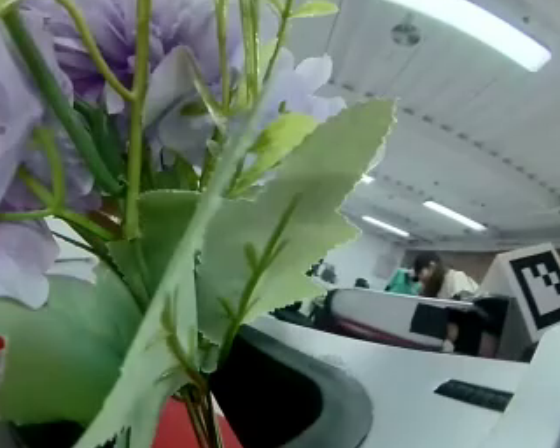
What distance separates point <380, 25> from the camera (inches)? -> 73.5
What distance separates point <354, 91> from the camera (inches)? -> 112.8
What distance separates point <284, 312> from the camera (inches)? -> 113.3
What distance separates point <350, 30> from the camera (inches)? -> 79.1
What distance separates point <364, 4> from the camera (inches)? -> 67.0
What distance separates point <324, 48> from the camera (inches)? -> 91.3
